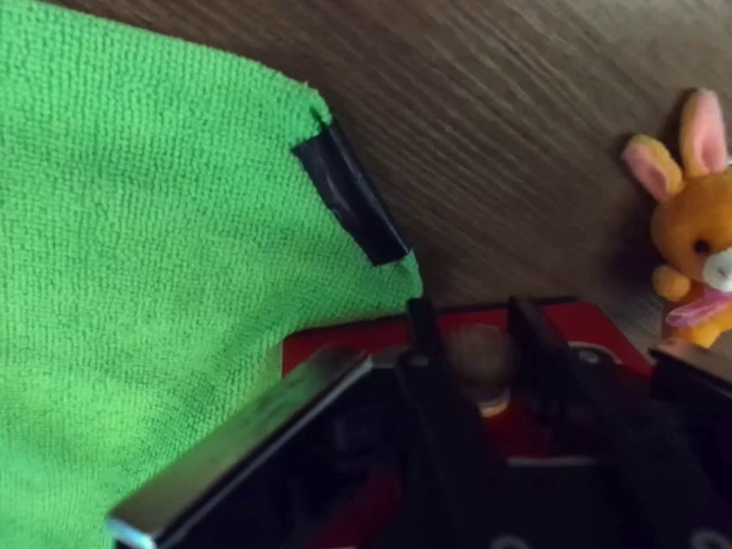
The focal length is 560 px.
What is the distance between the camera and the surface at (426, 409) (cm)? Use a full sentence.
The surface at (426, 409) sits 10.6 centimeters from the camera.

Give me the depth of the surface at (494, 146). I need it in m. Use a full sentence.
The surface at (494, 146) has a depth from the camera of 0.175 meters.

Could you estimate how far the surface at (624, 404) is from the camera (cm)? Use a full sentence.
The surface at (624, 404) is at a depth of 10.4 centimeters.

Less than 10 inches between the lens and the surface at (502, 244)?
yep

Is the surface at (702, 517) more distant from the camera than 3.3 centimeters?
yep

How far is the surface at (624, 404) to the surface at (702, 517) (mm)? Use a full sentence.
The Euclidean distance from the surface at (624, 404) to the surface at (702, 517) measures 32 millimeters.

